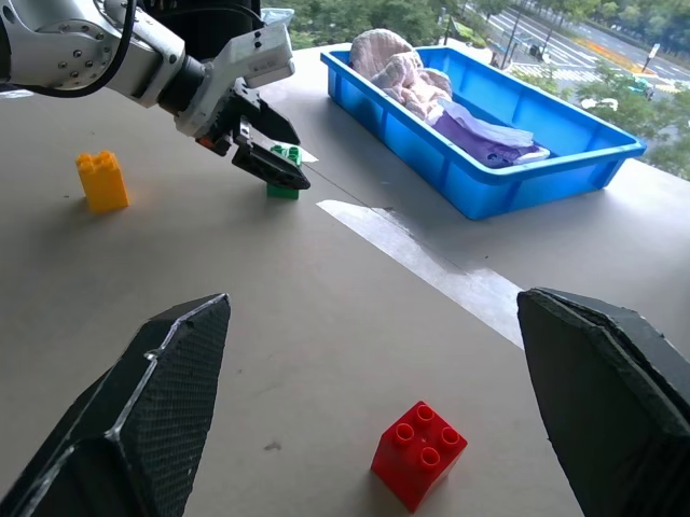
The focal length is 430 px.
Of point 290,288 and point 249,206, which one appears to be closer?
point 290,288

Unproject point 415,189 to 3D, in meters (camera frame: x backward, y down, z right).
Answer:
(-0.456, -0.076, 0.083)

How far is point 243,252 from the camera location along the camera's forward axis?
34.5cm

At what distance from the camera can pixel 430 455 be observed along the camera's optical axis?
19.3 cm

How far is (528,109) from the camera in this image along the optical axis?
1.942 feet

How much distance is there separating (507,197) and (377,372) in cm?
25.3

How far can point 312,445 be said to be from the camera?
230 mm

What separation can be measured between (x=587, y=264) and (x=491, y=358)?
0.172m

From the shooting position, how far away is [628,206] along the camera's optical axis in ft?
1.584

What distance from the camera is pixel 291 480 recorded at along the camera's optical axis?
214mm

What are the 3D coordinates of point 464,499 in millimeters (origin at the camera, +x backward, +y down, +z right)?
(-216, 123, 65)

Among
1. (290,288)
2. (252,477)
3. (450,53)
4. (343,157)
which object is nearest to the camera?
(252,477)

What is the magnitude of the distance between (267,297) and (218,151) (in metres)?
0.151

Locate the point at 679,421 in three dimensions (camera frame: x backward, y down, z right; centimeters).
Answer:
(-5.6, 2.2, 4.6)

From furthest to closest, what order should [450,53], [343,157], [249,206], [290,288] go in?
[450,53], [343,157], [249,206], [290,288]

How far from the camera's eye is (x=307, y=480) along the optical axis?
0.705ft

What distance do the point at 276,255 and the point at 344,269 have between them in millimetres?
57

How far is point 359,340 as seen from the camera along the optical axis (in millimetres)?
289

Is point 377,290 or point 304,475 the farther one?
point 377,290

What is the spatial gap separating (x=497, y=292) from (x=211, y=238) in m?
0.239

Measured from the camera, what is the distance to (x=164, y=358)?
68 mm

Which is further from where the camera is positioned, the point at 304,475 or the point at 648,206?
the point at 648,206

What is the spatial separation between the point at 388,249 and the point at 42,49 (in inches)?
11.14
